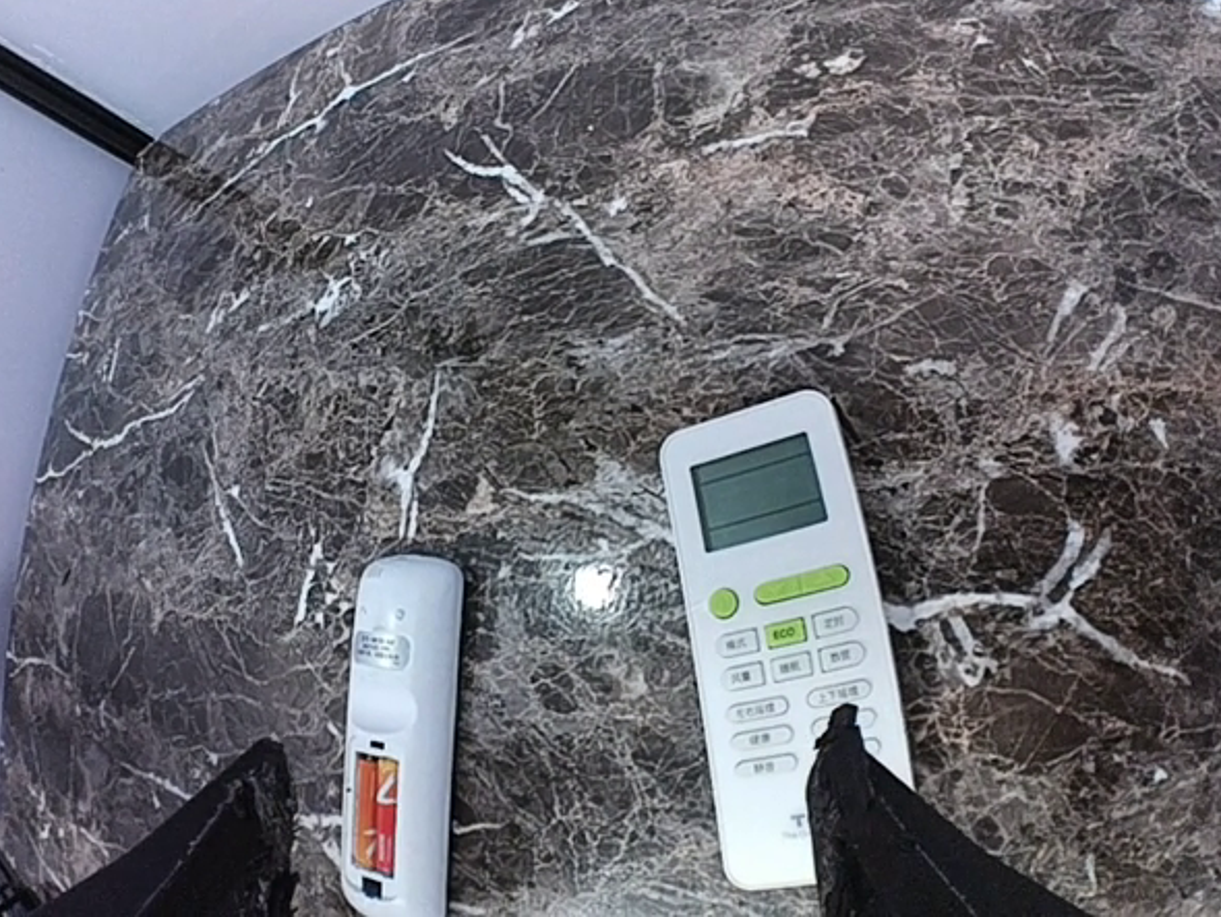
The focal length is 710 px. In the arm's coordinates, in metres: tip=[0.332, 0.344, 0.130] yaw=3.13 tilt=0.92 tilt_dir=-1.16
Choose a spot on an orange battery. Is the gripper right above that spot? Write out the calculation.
Orange battery: at (385, 804)
Where the gripper would land: (732, 728)
Gap right in the image ≈ -0.123 m
Gap up in the image ≈ -0.031 m
Image right, in the arm's axes = (cos(yaw), sin(yaw)) = (cos(3.13), sin(3.13)) = (-1.000, 0.012)
Image up, in the arm's axes = (-sin(yaw), cos(yaw)) = (-0.012, -1.000)
Move = gap right · image right + gap up · image up = -0.123 · (-1.000, 0.012) + (-0.031) · (-0.012, -1.000) = (0.123, 0.030) m
Target = tip + move = (0.332, 0.344) + (0.123, 0.030) = (0.455, 0.374) m
Distance to move = √(0.123² + 0.030²) = 0.127 m
Lined up (within 0.02 m)? 0.127 ≥ 0.02, so no
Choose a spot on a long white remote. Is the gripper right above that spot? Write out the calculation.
Long white remote: at (781, 586)
Where the gripper would land: (732, 728)
Gap right in the image ≈ 0.017 m
Gap up in the image ≈ 0.038 m
Image right, in the arm's axes = (cos(yaw), sin(yaw)) = (cos(3.13), sin(3.13)) = (-1.000, 0.012)
Image up, in the arm's axes = (-sin(yaw), cos(yaw)) = (-0.012, -1.000)
Move = gap right · image right + gap up · image up = 0.017 · (-1.000, 0.012) + 0.038 · (-0.012, -1.000) = (-0.017, -0.038) m
Target = tip + move = (0.332, 0.344) + (-0.017, -0.038) = (0.315, 0.306) m
Distance to move = √((-0.017)² + (-0.038)²) = 0.042 m
Lined up (within 0.02 m)? 0.042 ≥ 0.02, so no
